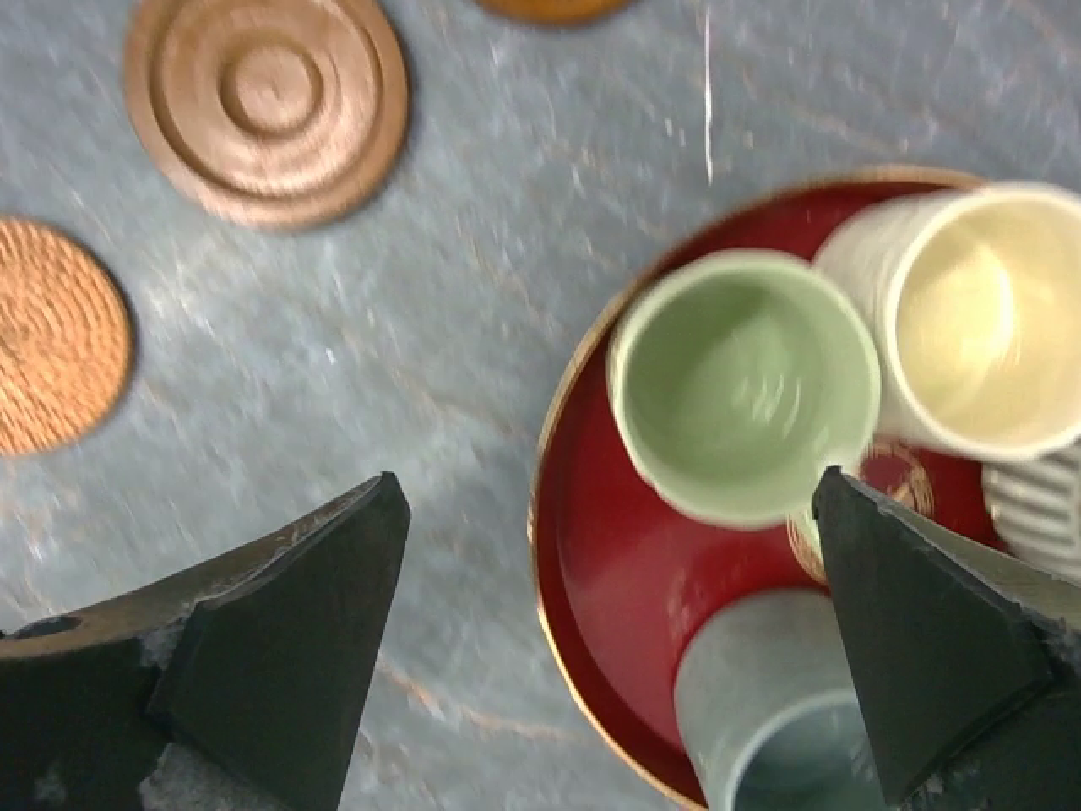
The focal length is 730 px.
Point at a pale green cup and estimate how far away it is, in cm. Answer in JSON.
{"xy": [744, 387], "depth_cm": 32.2}
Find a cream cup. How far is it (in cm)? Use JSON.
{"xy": [1005, 316], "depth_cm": 31.9}
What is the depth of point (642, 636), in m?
0.338
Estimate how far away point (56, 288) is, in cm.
29.9
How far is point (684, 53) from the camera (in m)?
0.307
